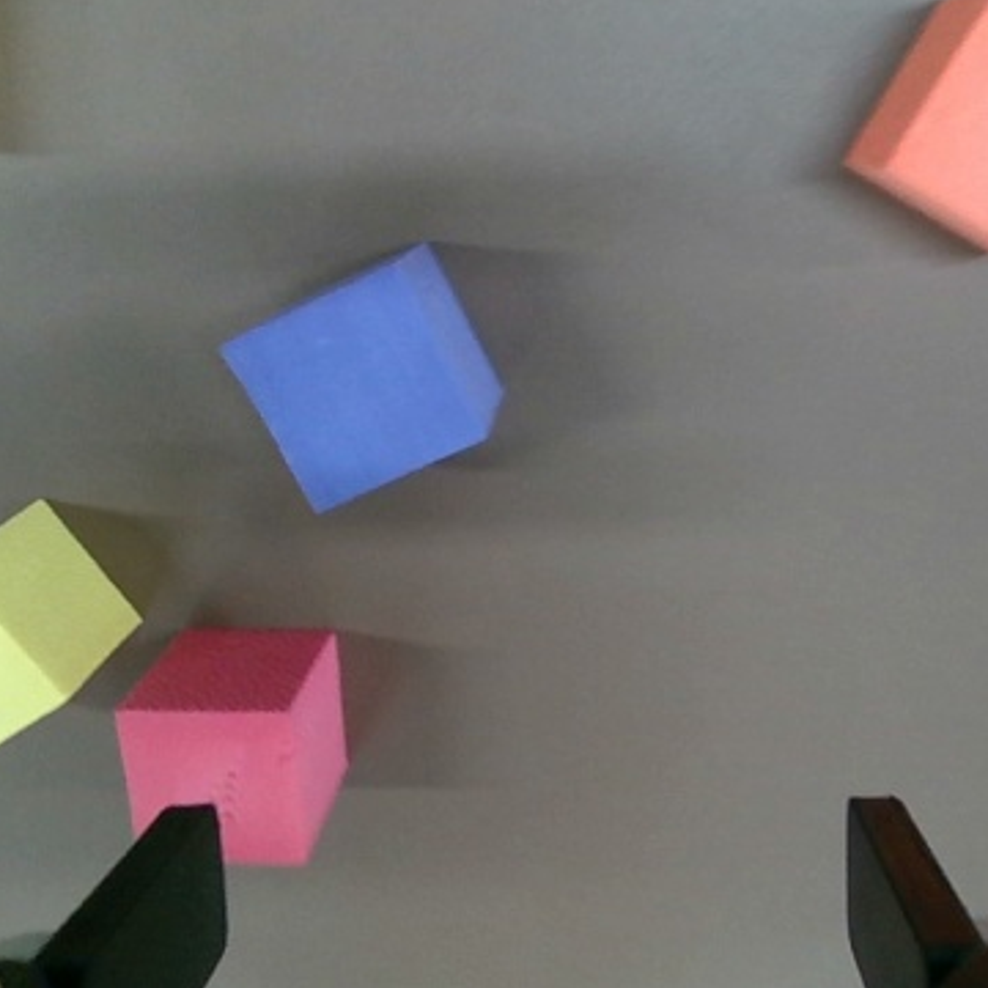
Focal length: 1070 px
Q1. In image coordinates, must the red foam cube at (229, 728) move up or down to reach the blue block at (369, 380)?
A1. up

Q2. Does the red foam cube at (229, 728) have to move left or right to be centred horizontally in the picture?
A2. right

Q3. Quick check: is the red foam cube at (229, 728) too wide for fingers that open to 6.4 cm?
A3. yes

